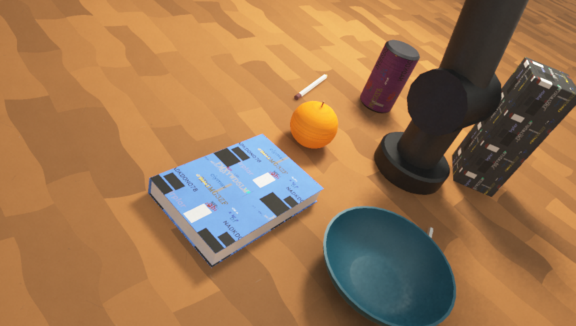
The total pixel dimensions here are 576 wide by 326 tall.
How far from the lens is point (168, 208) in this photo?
45.4 centimetres

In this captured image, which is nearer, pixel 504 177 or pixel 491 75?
pixel 491 75

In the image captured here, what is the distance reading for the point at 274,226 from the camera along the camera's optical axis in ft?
1.602

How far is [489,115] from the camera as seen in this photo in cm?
57.2

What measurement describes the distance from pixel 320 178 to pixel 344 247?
126 mm

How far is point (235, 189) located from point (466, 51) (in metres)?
0.335

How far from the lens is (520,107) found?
572 mm

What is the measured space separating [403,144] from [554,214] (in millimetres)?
311

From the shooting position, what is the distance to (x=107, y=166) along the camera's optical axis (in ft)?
1.590

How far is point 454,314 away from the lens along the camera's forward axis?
472mm

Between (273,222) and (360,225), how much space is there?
0.111 meters

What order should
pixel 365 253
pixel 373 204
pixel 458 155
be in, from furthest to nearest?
pixel 458 155 → pixel 373 204 → pixel 365 253

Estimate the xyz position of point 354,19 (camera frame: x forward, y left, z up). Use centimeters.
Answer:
(111.0, -18.4, 39.6)

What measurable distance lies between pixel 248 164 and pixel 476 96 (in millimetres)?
306

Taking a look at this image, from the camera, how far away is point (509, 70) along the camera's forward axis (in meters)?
1.167

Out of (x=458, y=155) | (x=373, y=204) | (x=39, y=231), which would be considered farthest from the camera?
(x=458, y=155)

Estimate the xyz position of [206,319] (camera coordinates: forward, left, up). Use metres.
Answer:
(0.384, 0.078, -0.149)

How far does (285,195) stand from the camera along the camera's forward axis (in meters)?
0.498

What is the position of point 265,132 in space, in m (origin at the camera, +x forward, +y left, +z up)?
(0.622, 0.035, 0.047)

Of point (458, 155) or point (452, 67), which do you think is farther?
point (458, 155)

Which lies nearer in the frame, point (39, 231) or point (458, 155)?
point (39, 231)

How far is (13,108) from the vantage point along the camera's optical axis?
0.509m

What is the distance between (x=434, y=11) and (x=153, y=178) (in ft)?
4.183
